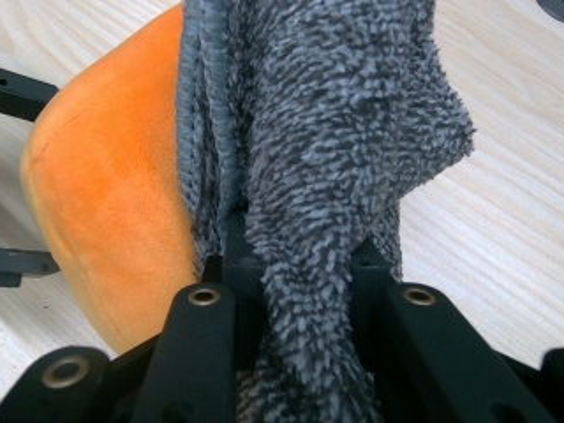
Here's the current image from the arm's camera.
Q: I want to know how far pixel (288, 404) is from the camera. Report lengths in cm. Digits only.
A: 7
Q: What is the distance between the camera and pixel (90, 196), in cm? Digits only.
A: 11
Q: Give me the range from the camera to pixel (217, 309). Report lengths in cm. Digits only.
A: 7
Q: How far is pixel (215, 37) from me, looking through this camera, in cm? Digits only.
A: 8
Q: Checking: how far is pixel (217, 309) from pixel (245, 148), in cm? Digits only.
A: 4
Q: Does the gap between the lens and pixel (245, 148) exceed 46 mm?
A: yes
